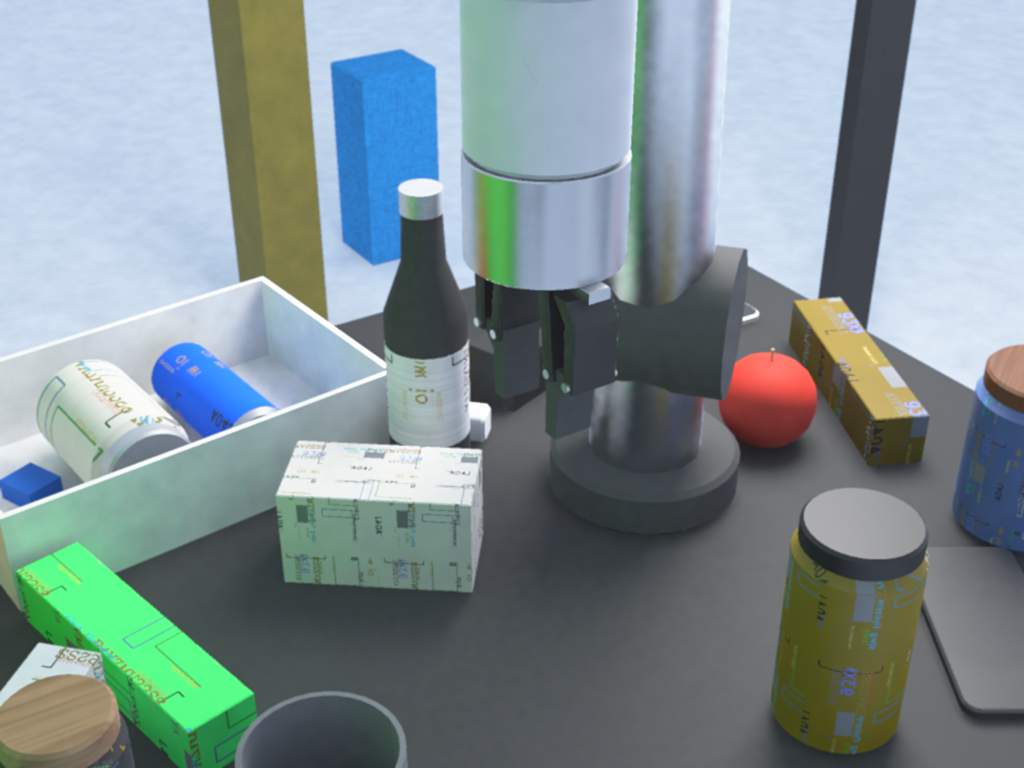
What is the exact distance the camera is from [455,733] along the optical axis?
31.79 inches

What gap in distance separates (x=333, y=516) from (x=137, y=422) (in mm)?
169

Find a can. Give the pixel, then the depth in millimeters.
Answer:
[205,390], 1041 millimeters

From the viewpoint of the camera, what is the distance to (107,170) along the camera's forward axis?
3371 mm

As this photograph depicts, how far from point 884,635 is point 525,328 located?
0.26 metres

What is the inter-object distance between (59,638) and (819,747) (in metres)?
0.47

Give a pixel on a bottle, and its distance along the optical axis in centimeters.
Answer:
(426, 331), 94.4 centimeters

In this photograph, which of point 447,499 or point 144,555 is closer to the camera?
point 447,499

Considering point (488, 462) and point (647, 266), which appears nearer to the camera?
point (647, 266)

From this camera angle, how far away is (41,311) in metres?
2.73

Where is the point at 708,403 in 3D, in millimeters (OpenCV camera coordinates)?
(161, 16, 1125)

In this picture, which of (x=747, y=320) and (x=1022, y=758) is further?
(x=747, y=320)

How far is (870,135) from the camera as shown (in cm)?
227.8

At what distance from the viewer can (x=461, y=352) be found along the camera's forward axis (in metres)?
0.97

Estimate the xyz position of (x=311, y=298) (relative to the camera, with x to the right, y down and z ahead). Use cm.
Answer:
(-37.4, -15.9, 256.1)

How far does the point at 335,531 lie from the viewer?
90.1cm

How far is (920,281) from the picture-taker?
284.9 centimetres

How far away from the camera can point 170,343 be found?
3.680 ft

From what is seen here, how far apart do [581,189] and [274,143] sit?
1886mm
